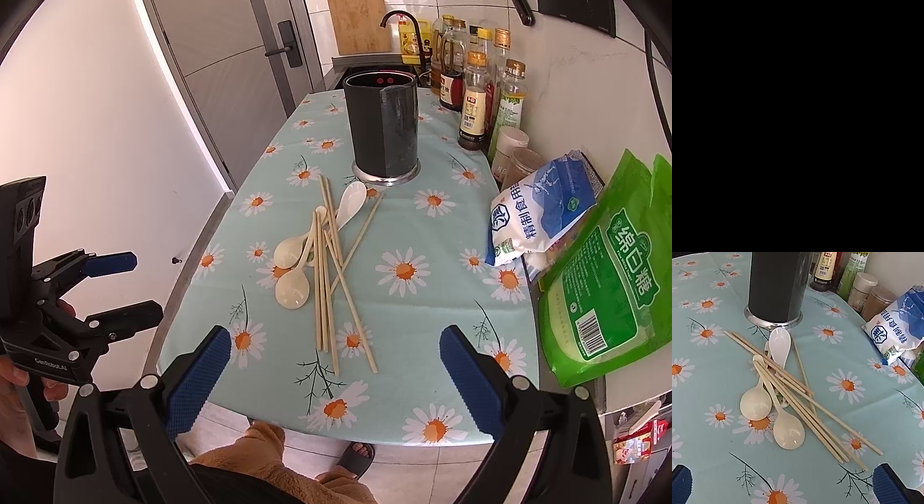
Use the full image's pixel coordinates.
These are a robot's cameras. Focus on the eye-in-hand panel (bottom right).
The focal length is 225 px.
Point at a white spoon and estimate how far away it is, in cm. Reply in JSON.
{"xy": [780, 344], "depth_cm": 36.3}
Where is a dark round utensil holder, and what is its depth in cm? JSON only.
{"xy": [779, 277], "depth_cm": 33.2}
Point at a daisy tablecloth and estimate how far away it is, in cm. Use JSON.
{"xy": [696, 335], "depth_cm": 37.6}
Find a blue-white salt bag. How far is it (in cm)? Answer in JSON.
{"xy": [903, 321], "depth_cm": 38.6}
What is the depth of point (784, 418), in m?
0.29
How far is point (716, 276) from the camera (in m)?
0.52
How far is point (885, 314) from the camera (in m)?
0.40
